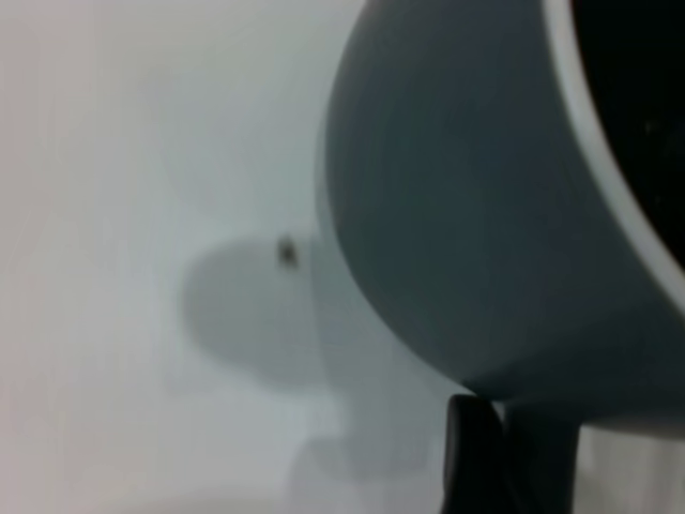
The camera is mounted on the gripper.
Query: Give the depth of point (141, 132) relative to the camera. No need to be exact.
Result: approximately 6 inches
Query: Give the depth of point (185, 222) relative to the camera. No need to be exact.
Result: approximately 6 inches
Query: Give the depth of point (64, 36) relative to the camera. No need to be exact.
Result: approximately 6 inches
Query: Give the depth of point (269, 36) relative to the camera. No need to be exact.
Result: approximately 6 inches
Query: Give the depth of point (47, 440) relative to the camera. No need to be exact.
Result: approximately 6 inches
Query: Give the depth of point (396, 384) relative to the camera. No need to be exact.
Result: approximately 6 inches
